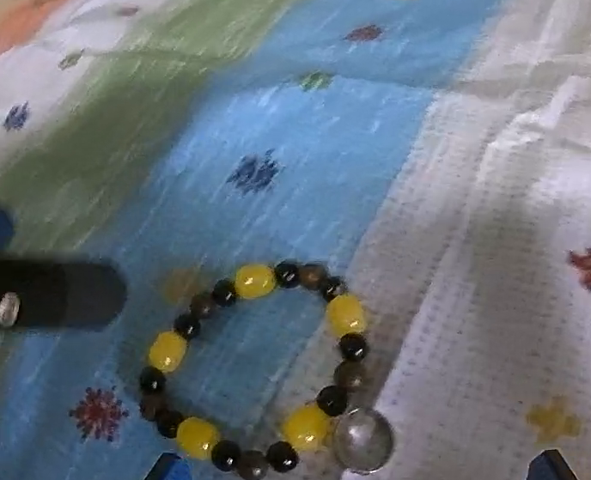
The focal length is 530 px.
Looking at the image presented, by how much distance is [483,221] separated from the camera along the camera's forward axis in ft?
0.606

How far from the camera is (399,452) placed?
144 mm

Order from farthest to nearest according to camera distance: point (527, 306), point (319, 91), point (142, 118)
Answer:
point (142, 118), point (319, 91), point (527, 306)

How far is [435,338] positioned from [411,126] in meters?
0.099

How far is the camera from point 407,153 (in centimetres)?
21.2

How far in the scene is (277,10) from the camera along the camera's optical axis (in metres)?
0.307

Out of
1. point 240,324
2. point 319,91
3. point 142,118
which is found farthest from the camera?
point 142,118

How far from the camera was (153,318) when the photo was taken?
0.194m

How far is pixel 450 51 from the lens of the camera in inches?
9.91

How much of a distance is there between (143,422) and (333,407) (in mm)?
67

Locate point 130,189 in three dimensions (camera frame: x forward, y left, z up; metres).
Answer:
(0.237, 0.076, 0.025)

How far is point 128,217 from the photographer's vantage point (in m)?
0.227

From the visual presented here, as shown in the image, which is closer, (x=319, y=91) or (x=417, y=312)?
(x=417, y=312)

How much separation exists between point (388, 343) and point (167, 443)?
8.1cm

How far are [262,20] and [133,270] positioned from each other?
17.8 cm

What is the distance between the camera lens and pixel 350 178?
211mm

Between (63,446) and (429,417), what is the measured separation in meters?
0.128

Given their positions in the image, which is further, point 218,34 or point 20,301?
point 218,34

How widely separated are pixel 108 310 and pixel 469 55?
211 mm

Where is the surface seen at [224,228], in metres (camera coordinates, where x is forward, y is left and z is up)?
(0.212, 0.028, 0.005)

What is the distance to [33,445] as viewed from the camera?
6.64 inches

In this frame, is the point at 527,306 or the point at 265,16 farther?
the point at 265,16

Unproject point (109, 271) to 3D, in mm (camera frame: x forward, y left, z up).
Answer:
(128, 47, -7)
